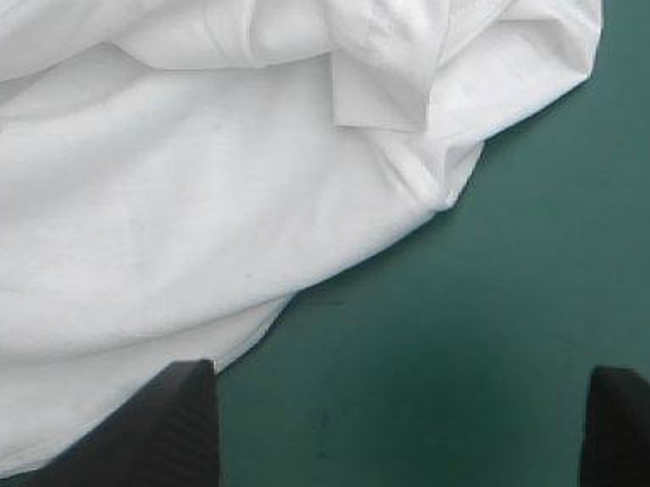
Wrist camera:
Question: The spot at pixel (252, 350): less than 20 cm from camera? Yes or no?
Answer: no

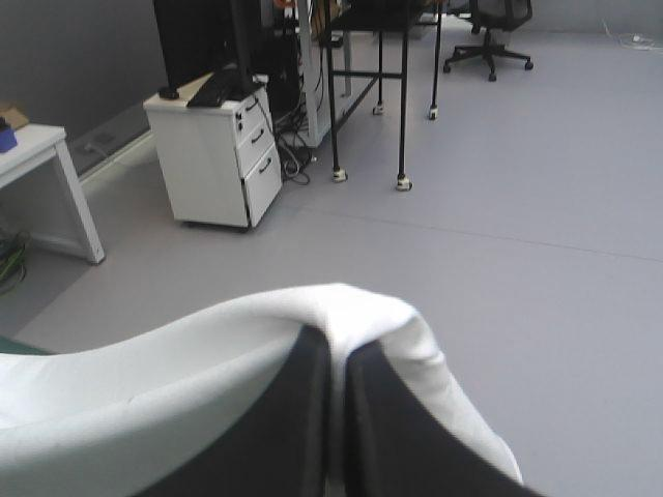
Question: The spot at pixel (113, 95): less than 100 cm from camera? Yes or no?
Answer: no

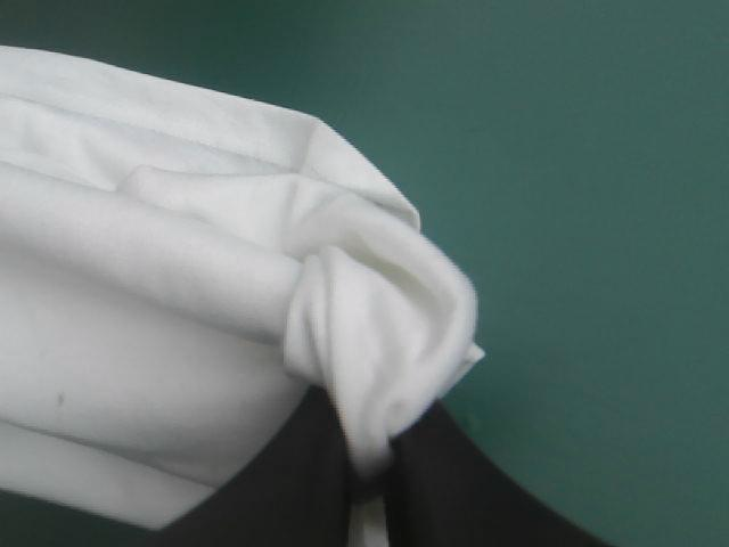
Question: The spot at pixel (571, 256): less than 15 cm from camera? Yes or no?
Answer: no

